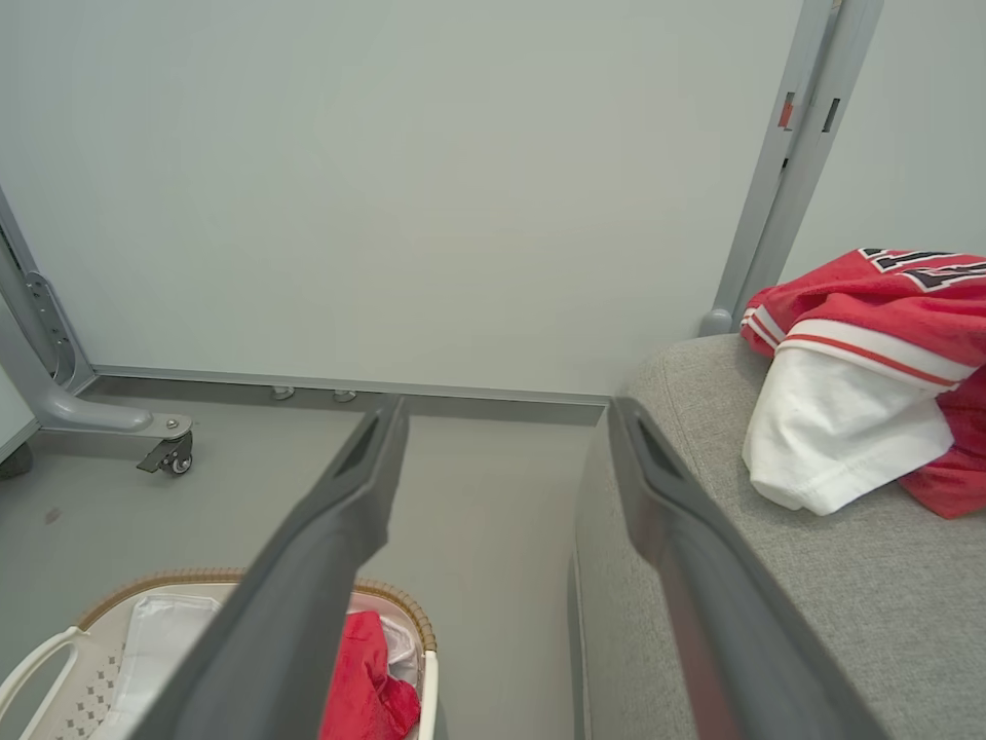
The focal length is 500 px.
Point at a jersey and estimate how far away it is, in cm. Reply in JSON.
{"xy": [941, 348], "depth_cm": 22.0}
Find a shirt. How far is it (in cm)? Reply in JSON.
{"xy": [362, 677], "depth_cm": 35.8}
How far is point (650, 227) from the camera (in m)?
0.632
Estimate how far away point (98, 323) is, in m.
0.750
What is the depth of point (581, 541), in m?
0.459
